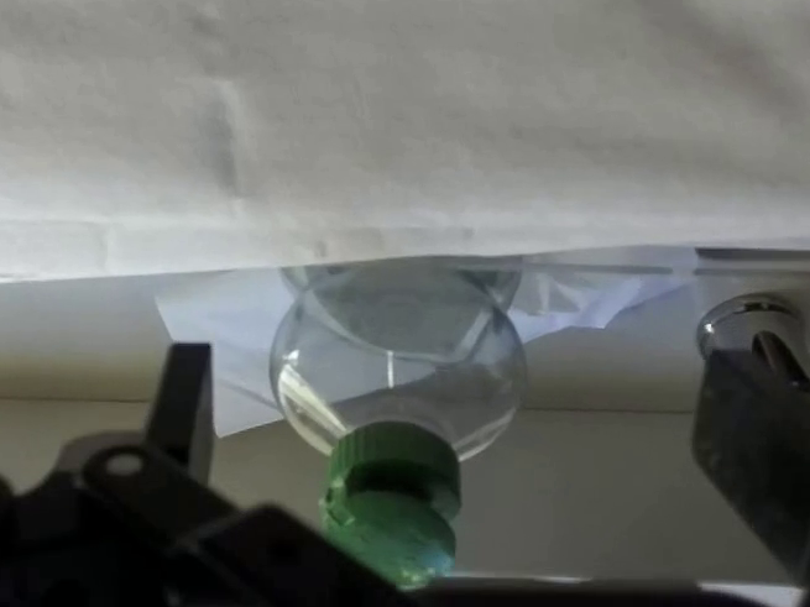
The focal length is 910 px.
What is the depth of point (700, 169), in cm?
17.2
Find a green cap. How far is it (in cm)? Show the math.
Position in the image: (390, 505)
Edges: (324, 496), (456, 510)
Size in pixels = √((456 − 324)² + (510 − 496)²) = 133 px
Actual size ≈ 2.9 cm
Depth = focal length × actual size ÷ size in pixels = 910 × 2.9 ÷ 133 = 19.8 cm
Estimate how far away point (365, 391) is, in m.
0.216
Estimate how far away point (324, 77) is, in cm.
17.3
